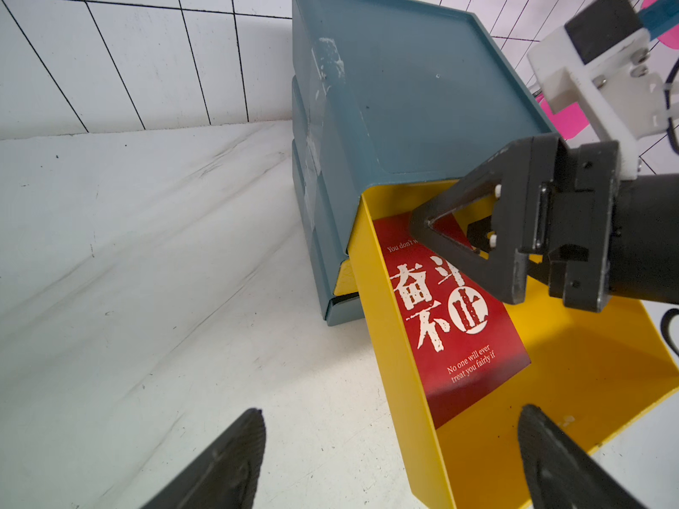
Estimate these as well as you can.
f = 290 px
1. distance left right from fingers to the yellow drawer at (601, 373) in millimetres? Positive means left.
-168
2. Please report the left/right offset of the red postcard from the gripper. I need it in millimetres. Use signs: + is left.
-62
3. I want to know how far the red postcard is from the camera. I need it in millimetres.
206
